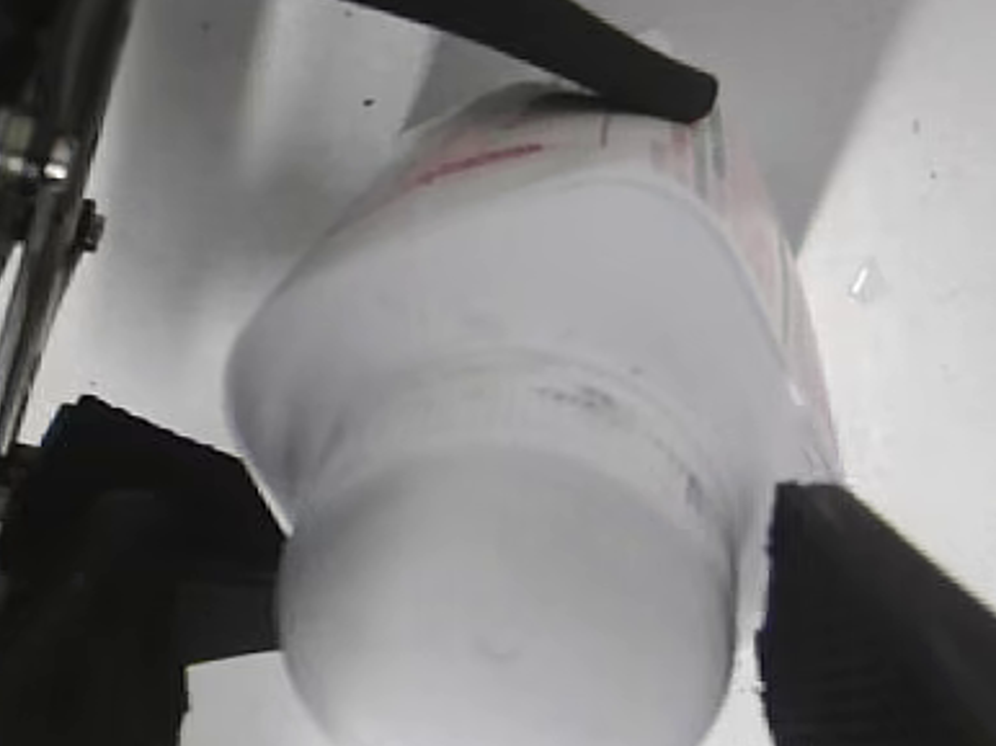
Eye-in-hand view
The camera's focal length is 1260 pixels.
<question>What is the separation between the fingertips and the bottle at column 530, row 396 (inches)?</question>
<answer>I'd put it at 0.9 inches.</answer>
